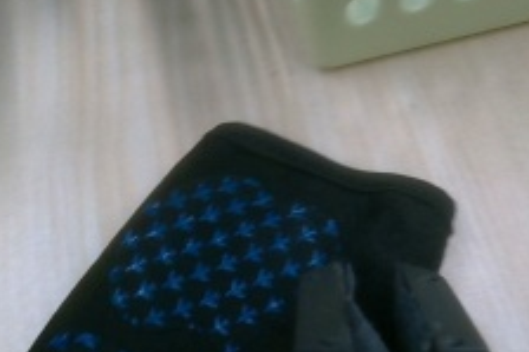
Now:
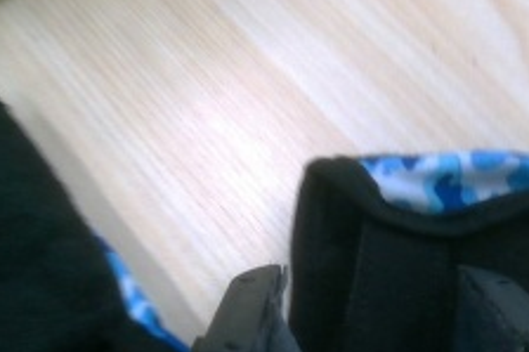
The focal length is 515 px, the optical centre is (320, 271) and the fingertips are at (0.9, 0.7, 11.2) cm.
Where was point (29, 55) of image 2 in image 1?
[404, 124]
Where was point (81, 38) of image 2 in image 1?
[460, 125]
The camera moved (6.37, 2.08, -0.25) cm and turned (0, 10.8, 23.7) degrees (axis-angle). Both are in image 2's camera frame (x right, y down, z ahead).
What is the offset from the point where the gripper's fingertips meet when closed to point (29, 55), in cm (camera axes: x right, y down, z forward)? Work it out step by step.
Match in image 1: (404, 124)
Lens distortion: small
With the camera's turn undone = (404, 124) rotated by (0, -10.8, -23.7) degrees = (243, 123)
Parallax in x = 243 - 29 = 214 px
Pixels from centre = 243 - 320 = -77 px
Depth = (focal length * move right - pixels from centre * move ahead) / parallax = (515 * 6.37 - (-77) * (-0.25)) / 214 = (3280.55 - 19.25) / 214 = 3261.3 / 214 = 15.2 cm
Right of the camera = (x - centre x) * depth / focal length = (29 - 320) * 15.2 / 515 = -8.6 cm
Down from the camera = (y - centre y) * depth / focal length = (55 - 271) * 15.2 / 515 = -6.4 cm
From the fingertips = (right, down, depth) - fingertips = (-8.6, -6.4, 15.2) - (0.9, 0.7, 11.2) = (-9.5, -7.1, 4.0) cm
Would the fingertips close on that exact spot? no
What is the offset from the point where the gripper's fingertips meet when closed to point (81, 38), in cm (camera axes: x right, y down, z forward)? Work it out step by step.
Match in image 1: (460, 125)
Lens distortion: small
With the camera's turn undone = (460, 125) rotated by (0, -10.8, -23.7) degrees = (294, 105)
Parallax in x = 294 - 81 = 213 px
Pixels from centre = 294 - 320 = -26 px
Depth = (focal length * move right - pixels from centre * move ahead) / parallax = (515 * 6.37 - (-26) * (-0.25)) / 213 = (3280.55 - 6.5) / 213 = 3274.05 / 213 = 15.4 cm
Right of the camera = (x - centre x) * depth / focal length = (81 - 320) * 15.4 / 515 = -7.1 cm
Down from the camera = (y - centre y) * depth / focal length = (38 - 271) * 15.4 / 515 = -7.0 cm
From the fingertips = (right, down, depth) - fingertips = (-7.1, -7.0, 15.4) - (0.9, 0.7, 11.2) = (-8.0, -7.7, 4.2) cm
Would the fingertips close on that exact spot? no
